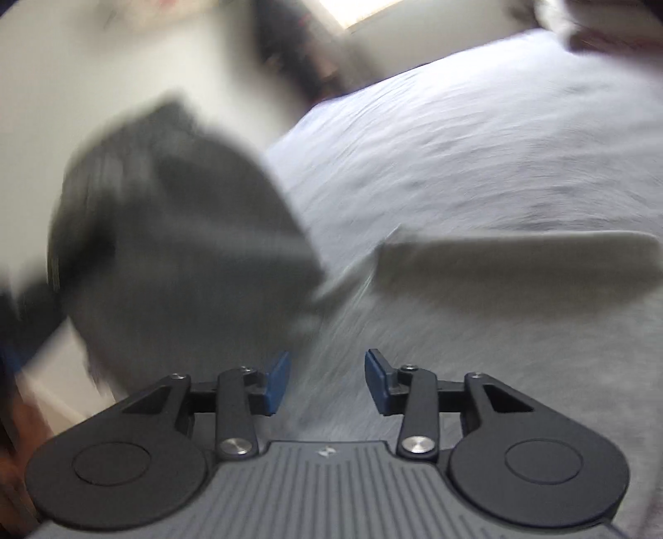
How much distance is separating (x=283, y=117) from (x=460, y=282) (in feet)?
8.385

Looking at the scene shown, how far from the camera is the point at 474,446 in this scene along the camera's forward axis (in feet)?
0.172

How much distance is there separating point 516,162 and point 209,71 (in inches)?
93.31

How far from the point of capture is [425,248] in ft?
0.842

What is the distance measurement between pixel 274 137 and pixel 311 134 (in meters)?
1.292

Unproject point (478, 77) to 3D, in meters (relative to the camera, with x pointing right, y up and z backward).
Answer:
(0.400, 0.540, -0.616)

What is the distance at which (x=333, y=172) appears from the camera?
0.620m

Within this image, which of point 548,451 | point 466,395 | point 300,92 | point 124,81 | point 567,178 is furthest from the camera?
point 300,92

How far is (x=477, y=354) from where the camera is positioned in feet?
0.579

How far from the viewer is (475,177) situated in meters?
0.323

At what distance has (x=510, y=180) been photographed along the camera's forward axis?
0.915 feet

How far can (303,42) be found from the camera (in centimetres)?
198.5

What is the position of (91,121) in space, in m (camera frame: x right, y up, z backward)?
(-1.446, 0.979, -1.284)

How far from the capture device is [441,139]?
0.449m

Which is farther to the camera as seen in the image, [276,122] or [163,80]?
[276,122]

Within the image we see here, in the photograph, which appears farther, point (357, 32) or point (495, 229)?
point (357, 32)

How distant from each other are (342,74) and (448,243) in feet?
8.538

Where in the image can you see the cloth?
(185,240)
